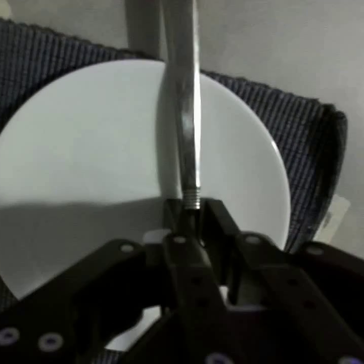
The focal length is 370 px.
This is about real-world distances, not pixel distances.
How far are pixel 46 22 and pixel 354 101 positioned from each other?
144mm

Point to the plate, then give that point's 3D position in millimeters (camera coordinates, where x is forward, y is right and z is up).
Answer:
(89,132), at (160, -41, 22)

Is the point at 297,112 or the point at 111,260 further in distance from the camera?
the point at 297,112

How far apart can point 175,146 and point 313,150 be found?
0.063 m

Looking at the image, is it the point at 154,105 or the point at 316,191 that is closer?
the point at 154,105

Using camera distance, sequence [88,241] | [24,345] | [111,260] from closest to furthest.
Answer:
[24,345], [111,260], [88,241]

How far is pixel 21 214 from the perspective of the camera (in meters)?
0.163

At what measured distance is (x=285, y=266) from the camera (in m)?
0.110

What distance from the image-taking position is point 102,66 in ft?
0.501

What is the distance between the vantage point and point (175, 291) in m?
0.093

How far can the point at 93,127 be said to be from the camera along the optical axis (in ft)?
0.523

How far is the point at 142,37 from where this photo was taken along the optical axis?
6.45 inches

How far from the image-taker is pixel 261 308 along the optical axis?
10.2cm

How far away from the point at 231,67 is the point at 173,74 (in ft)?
0.098

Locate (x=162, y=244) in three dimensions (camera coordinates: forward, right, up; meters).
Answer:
(0.126, -0.007, -0.021)

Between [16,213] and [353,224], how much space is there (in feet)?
0.538

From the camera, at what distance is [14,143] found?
0.155 m

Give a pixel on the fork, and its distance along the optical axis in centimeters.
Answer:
(187, 116), 15.9 centimeters

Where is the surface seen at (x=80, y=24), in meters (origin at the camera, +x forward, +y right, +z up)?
(0.160, -0.045, 0.070)
